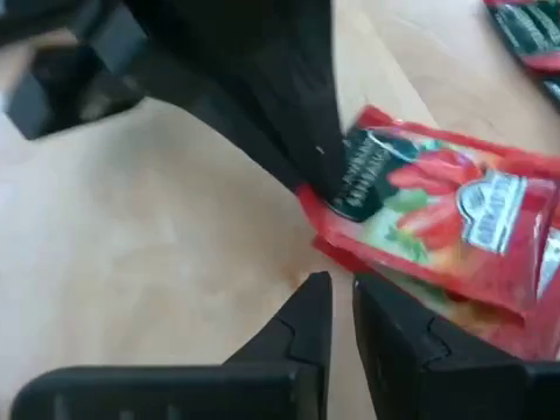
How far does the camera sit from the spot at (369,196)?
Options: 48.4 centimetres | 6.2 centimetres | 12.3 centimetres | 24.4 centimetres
12.3 centimetres
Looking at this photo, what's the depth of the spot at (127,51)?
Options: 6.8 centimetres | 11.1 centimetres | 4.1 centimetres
11.1 centimetres
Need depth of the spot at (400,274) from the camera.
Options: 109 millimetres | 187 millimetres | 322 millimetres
109 millimetres
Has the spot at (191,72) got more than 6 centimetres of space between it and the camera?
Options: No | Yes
Yes
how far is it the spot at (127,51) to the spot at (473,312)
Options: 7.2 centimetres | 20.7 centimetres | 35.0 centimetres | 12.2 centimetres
12.2 centimetres
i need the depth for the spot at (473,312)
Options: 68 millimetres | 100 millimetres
100 millimetres
